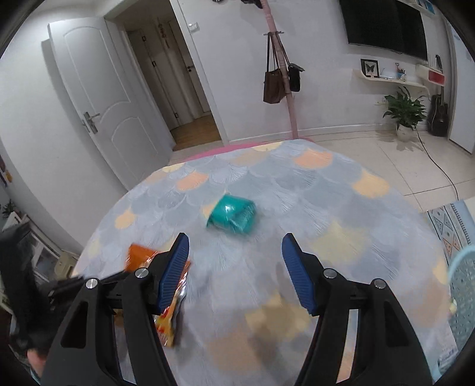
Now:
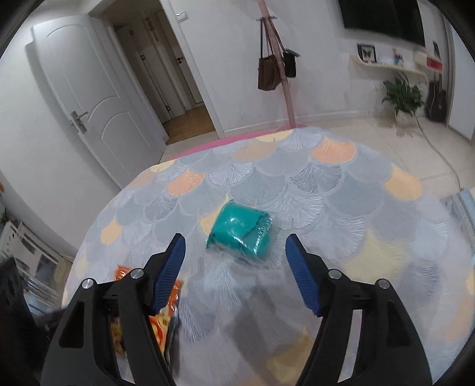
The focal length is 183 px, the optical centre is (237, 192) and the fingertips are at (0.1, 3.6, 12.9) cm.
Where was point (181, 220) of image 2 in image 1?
[187, 209]
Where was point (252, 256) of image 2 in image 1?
[240, 233]
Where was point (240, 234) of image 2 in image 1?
[232, 217]
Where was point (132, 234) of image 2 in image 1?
[146, 220]
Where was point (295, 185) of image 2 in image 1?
[278, 184]
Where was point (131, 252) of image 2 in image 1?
[144, 234]
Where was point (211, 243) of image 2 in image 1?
[210, 223]
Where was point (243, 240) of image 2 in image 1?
[234, 221]
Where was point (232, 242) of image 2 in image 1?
[225, 222]
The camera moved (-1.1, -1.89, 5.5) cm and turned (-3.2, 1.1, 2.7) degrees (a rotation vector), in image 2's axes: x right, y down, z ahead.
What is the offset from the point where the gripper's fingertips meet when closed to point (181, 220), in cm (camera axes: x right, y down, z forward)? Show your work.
Same point in image 1: (187, 209)
Lens distortion: small
Corrected for the turn = (187, 209) rotated by (3.2, -1.1, -2.7) degrees = (184, 201)
Disparity in y = 201 - 220 = -19 px
Pixels from centre = 201 - 192 = 9 px
Depth = (focal length · move down - pixels from centre · move ahead) / disparity = (183 · (-1.89) - 9 · 5.5) / (-19) = (-345.87 - 49.5) / (-19) = -395.37 / (-19) = 20.8 cm
Right of the camera ≈ -6.6 cm
Down from the camera ≈ 3.2 cm
Offset = (right, down, depth) - fingertips = (-6.6, 3.2, 20.8) - (0.1, 3.6, 12.9) = (-6.7, -0.4, 7.9) cm
If I closed now, would that point be between the fingertips? no
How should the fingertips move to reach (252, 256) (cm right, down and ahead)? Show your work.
Same point in image 1: (240, 233)
Lens distortion: too large to triangulate
Estimated depth ≈ 13.4 cm
Right of the camera ≈ 1.2 cm
Down from the camera ≈ 4.9 cm
Offset = (right, down, depth) - fingertips = (1.2, 4.9, 13.4) - (0.1, 3.6, 12.9) = (1.1, 1.3, 0.5) cm
If I closed now, would that point be between the fingertips? maybe
